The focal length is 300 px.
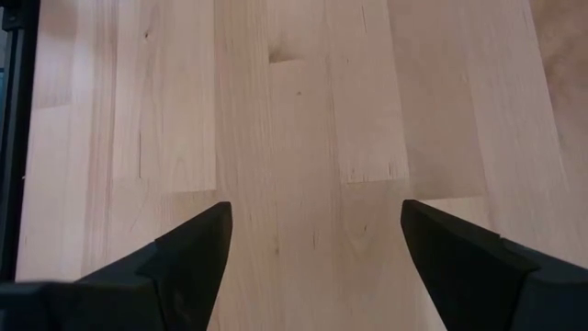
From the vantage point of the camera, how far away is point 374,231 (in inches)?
7.98

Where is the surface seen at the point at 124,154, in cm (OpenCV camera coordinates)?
(-14.0, -1.1, 24.9)

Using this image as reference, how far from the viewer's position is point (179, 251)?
0.222 feet

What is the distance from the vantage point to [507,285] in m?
0.063

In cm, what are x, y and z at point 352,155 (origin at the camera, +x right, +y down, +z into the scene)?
(4.3, -0.8, 21.3)

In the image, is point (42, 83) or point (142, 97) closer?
point (142, 97)

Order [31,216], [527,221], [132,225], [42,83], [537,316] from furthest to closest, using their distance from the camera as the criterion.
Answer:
[42,83] → [31,216] → [132,225] → [527,221] → [537,316]

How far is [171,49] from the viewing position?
0.842ft

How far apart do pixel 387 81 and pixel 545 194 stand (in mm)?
124

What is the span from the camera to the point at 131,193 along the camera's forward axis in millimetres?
242

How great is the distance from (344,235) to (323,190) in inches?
1.34

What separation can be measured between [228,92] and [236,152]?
1.96 inches

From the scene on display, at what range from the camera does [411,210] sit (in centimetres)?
10.2

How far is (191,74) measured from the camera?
24.9 centimetres

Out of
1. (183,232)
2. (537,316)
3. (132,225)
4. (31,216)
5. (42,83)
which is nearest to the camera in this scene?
(537,316)

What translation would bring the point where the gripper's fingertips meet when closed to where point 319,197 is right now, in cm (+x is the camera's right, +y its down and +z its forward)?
(0.9, 0.3, 10.4)

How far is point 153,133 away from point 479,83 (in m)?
0.248

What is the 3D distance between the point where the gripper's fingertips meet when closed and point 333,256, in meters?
0.107

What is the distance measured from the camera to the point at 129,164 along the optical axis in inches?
9.72

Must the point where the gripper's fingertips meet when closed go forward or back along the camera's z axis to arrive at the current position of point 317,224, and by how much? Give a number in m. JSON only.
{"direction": "forward", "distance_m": 0.101}

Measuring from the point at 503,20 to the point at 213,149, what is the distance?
0.229 m

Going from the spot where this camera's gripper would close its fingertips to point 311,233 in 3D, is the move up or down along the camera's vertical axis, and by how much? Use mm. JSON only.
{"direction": "down", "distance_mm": 27}

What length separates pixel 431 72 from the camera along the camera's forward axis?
0.695 ft

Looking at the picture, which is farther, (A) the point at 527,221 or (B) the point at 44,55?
(B) the point at 44,55

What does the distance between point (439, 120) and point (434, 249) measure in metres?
0.144

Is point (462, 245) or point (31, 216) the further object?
point (31, 216)

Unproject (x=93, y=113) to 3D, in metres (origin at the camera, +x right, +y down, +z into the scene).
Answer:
(-0.175, -0.047, 0.262)
